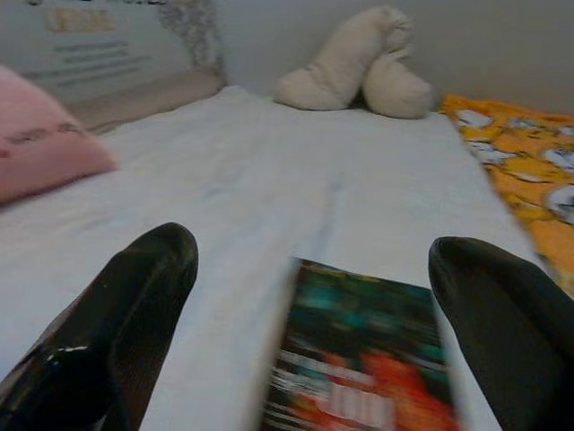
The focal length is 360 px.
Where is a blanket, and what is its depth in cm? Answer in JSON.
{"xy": [523, 145], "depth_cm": 80.4}
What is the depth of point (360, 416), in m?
0.231
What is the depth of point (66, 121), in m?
0.502
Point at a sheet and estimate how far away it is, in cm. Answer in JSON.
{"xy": [353, 190], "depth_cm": 57.0}
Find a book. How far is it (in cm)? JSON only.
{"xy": [360, 365], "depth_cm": 26.3}
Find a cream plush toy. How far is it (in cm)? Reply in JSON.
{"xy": [361, 54], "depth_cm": 100.2}
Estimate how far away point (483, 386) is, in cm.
7.9
